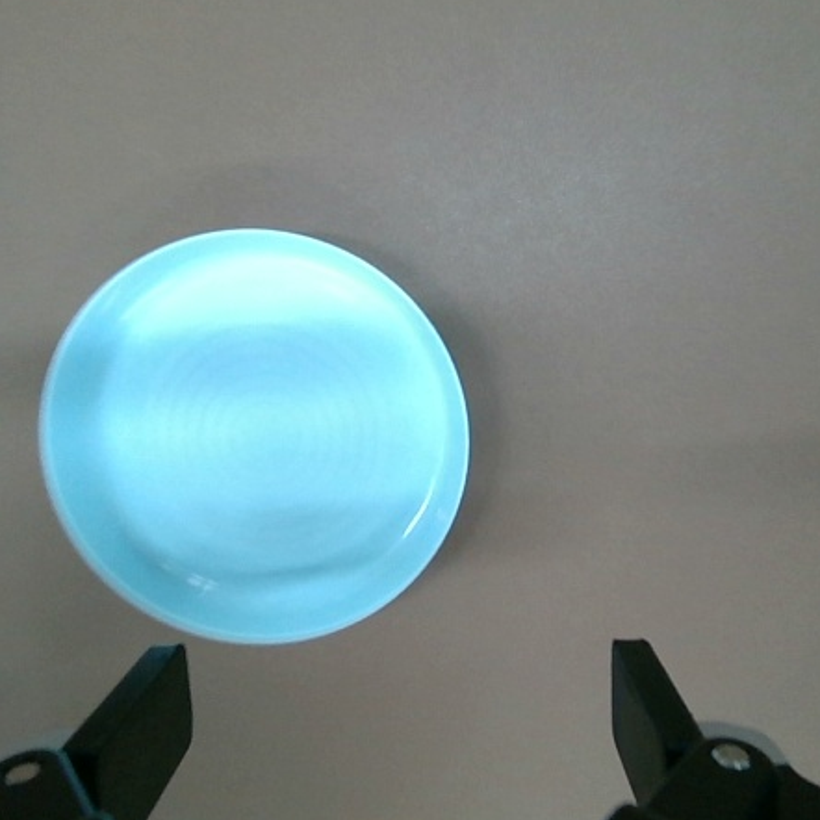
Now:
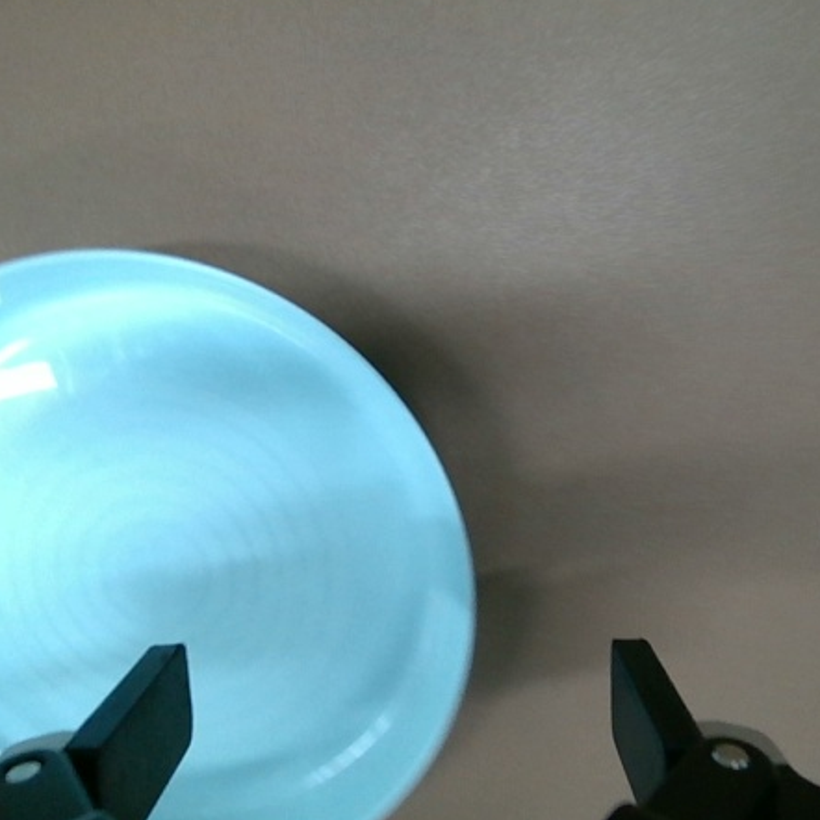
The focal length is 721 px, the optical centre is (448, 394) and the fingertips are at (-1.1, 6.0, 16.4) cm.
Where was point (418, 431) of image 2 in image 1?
[455, 376]
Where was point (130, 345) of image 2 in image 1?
[274, 294]
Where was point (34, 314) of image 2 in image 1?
[215, 266]
